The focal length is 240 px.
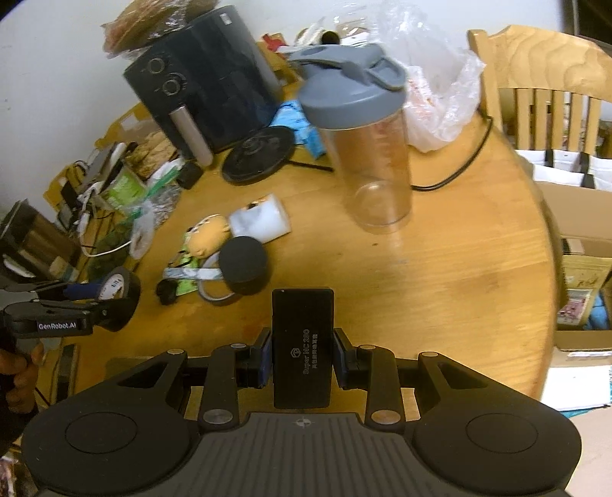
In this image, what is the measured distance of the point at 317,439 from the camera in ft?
0.149

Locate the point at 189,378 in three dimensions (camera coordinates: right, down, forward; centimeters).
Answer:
(-4.8, 4.8, 7.9)

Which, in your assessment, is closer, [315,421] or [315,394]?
[315,421]

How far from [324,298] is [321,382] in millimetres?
46

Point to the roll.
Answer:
(124,294)

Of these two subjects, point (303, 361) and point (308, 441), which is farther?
point (303, 361)

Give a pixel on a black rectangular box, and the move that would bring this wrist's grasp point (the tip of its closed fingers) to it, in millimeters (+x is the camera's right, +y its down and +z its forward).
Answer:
(302, 344), offset (-3, 7, -15)

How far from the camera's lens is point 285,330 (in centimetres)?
11.5

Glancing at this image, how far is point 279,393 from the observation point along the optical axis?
11.0cm

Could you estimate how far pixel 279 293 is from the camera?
117 millimetres

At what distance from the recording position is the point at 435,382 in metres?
0.065

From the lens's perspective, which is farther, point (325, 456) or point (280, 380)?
point (280, 380)

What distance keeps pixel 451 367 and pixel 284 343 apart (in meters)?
0.079

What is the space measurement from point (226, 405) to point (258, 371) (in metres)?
0.031

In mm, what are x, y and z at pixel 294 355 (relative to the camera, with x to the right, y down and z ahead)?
(-6, 49, 113)

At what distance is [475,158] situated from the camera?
8.04 inches

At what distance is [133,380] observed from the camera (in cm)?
6.1

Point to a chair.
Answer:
[543, 77]

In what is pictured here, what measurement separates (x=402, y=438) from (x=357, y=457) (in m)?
0.013

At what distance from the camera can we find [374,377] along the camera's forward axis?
0.073m
